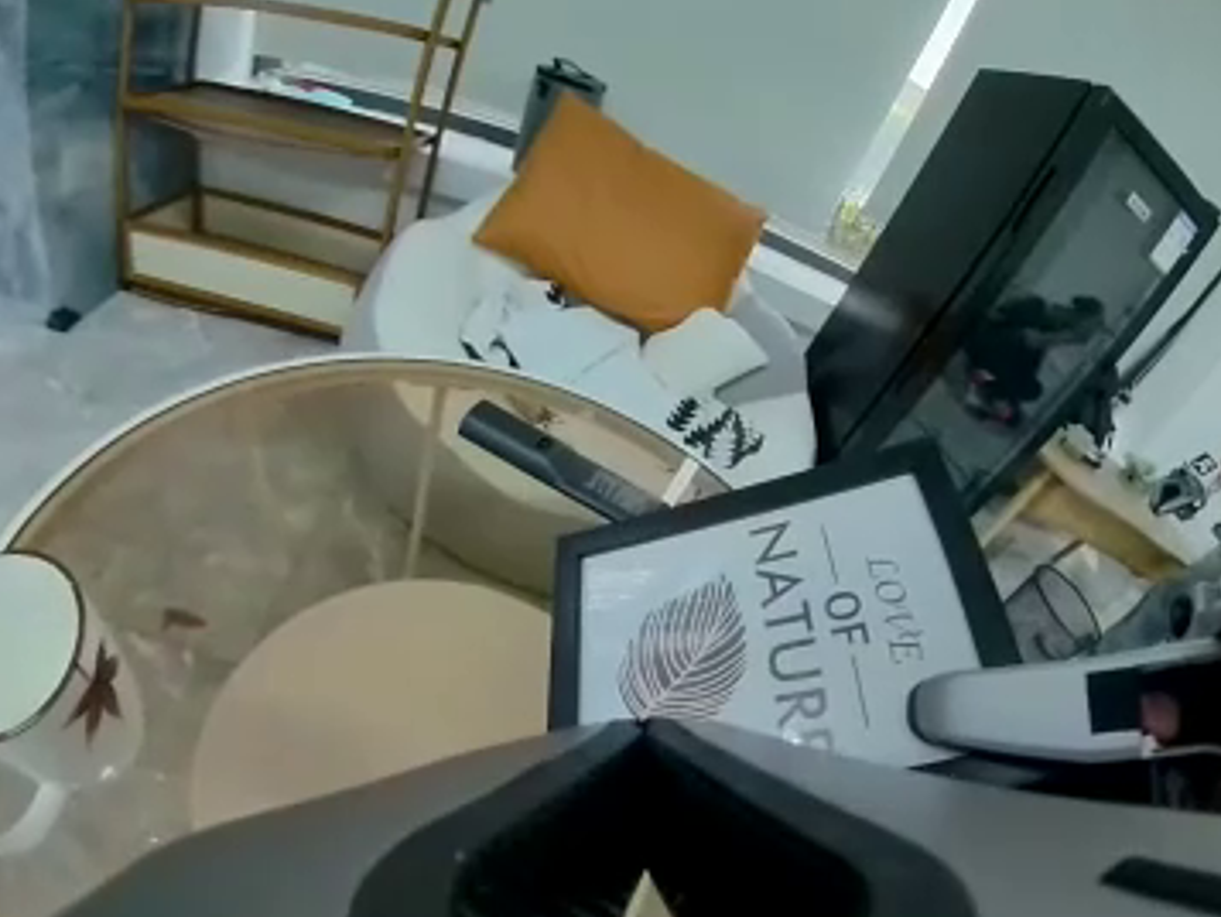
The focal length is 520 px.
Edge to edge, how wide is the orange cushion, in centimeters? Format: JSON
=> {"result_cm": 50.8}
